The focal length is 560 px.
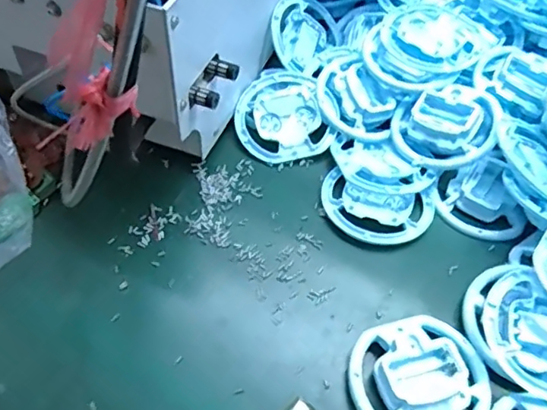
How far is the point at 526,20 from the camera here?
0.615 meters

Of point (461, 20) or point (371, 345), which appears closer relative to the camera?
point (371, 345)

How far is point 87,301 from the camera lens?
463 mm

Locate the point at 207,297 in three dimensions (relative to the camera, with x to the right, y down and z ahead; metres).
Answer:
(-0.056, 0.078, 0.474)

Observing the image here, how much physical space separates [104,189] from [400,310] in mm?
295

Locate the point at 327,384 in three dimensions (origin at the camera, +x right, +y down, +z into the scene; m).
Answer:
(0.042, 0.138, 0.433)

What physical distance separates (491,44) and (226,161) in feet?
1.053

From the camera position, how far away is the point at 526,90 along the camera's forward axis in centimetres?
56.9

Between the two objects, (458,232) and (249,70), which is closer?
(458,232)

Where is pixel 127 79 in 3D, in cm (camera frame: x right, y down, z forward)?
(-7.5, -6.5, 29.0)

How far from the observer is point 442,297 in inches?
19.07

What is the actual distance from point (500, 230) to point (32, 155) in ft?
1.485

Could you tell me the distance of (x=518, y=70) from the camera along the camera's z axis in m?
0.575

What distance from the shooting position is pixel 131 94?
300 mm

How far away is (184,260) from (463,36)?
0.374 metres

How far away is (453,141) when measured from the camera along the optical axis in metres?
0.537

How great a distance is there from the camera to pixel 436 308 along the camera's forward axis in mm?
478

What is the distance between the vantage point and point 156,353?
438 millimetres

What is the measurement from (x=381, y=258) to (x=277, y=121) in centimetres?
18.4

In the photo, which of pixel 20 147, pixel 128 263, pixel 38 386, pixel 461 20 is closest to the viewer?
pixel 38 386

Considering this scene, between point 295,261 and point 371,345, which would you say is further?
point 295,261

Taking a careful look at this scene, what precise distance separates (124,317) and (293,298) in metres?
0.140

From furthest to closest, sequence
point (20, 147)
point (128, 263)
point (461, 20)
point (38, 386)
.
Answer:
point (461, 20), point (20, 147), point (128, 263), point (38, 386)
